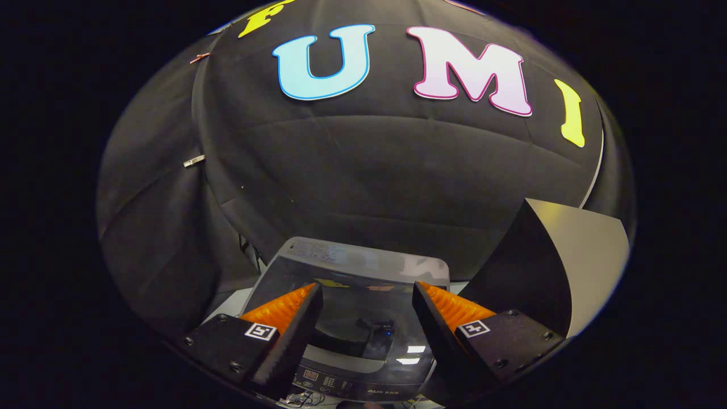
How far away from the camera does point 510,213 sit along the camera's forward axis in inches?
19.62

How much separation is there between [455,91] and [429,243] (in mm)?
577

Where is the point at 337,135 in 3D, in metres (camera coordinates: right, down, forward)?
(-0.084, -0.243, 0.471)

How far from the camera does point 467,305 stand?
0.314 ft

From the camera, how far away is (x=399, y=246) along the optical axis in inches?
26.96

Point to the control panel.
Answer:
(346, 386)

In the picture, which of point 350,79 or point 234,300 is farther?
point 234,300

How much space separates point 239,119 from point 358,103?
17.19 inches

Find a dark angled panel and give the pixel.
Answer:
(545, 255)

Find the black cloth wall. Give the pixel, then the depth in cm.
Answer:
(364, 170), 52.4 cm

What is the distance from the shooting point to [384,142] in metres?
0.462

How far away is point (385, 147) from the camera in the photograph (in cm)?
47.0

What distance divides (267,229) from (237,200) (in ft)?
0.708

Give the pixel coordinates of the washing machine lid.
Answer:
(352, 278)

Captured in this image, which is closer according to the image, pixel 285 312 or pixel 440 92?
pixel 285 312

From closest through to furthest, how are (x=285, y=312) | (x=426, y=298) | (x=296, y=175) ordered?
1. (x=285, y=312)
2. (x=426, y=298)
3. (x=296, y=175)

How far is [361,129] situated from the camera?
0.450 meters

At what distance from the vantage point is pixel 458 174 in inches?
18.52

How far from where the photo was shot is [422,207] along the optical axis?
56.2cm

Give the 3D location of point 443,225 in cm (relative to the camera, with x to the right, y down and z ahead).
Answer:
(25.5, 5.0, 58.8)

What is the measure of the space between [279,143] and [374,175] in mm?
327
